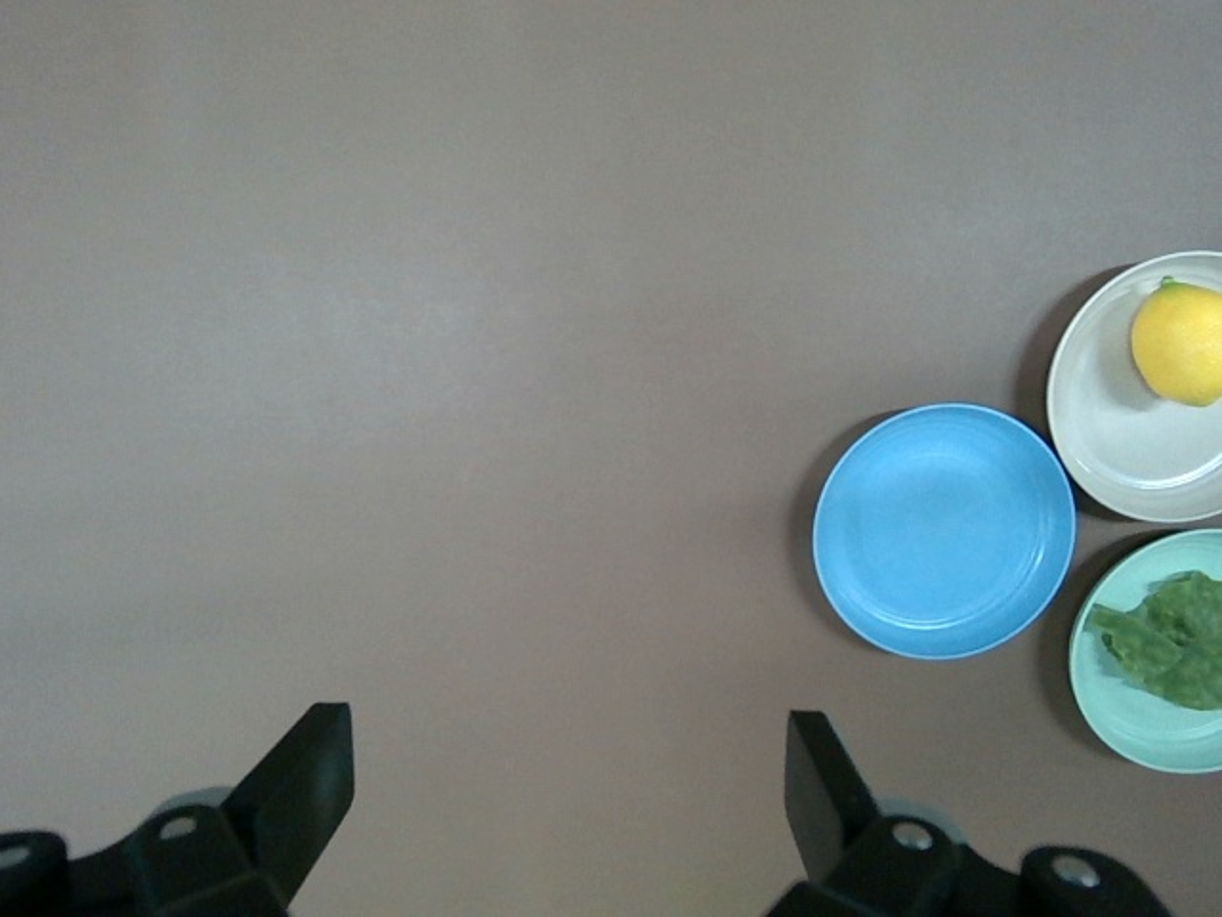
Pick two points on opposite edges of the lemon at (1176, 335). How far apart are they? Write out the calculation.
Physical size: about 8.3 cm
Opposite edges: (1176, 281), (1176, 400)
Size in pixels = 400 - 281 = 119 px
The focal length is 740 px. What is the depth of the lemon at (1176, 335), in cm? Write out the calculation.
Distance = focal length * physical size / size in pixels = 740 * 8.3 / 119 = 51.6 cm
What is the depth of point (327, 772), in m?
0.14
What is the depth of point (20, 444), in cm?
59.0
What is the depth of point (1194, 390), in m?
0.51
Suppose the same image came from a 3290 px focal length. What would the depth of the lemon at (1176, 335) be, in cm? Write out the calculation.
Distance = focal length * physical size / size in pixels = 3290 * 8.3 / 119 = 229.5 cm
